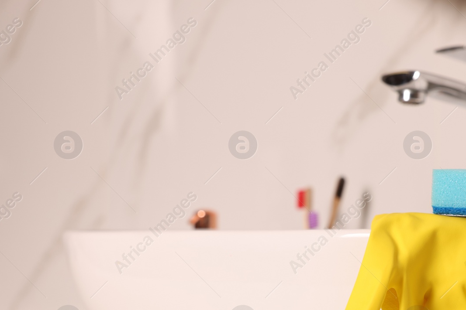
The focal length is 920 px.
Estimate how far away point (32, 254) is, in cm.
118.7
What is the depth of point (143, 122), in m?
1.100
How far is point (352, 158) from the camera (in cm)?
94.4
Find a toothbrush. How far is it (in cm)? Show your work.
Pixel: (336, 201)
Edge pixels: (329, 229), (342, 176)
Apparent span = sqrt((342 - 329)^2 + (229 - 176)^2) = 55 px
Actual span: about 5.3 cm
Depth = focal length * actual span / apparent span = 920 * 5.3 / 55 = 88.7 cm
